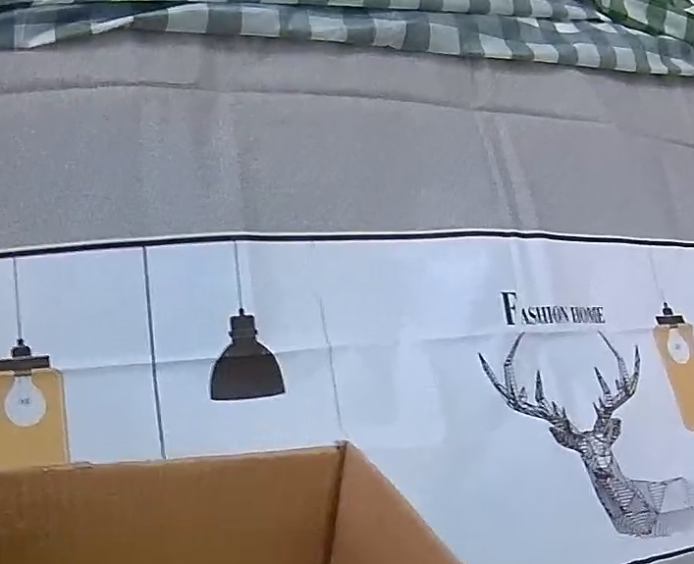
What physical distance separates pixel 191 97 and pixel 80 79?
0.090m

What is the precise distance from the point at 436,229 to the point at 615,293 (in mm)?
207

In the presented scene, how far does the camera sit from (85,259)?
20.68 inches

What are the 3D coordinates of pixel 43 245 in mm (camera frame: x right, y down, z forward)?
(-223, -32, 515)

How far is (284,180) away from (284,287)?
0.290 ft

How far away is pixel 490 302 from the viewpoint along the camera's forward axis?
0.641 metres

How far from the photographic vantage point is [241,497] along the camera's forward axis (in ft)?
1.163

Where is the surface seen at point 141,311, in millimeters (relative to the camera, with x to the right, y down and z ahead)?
(-153, 21, 535)

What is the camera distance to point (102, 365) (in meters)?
0.520

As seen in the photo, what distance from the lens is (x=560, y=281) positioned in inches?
26.67

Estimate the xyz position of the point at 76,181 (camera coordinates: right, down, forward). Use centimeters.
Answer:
(-20.1, -8.1, 52.8)

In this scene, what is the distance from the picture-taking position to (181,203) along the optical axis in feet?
1.826

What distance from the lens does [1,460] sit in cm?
47.6

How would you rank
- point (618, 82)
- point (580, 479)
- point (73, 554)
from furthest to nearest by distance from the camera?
point (618, 82)
point (580, 479)
point (73, 554)

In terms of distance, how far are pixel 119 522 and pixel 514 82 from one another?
1.872 ft

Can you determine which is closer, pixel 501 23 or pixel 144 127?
pixel 144 127

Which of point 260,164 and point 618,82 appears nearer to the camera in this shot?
point 260,164

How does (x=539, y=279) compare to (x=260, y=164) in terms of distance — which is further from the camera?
(x=539, y=279)

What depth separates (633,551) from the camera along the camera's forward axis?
52.5 cm

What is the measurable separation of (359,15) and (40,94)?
0.285m

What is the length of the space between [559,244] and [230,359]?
33.9 cm

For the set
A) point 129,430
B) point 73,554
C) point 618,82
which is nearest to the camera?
point 73,554

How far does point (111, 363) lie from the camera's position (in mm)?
522
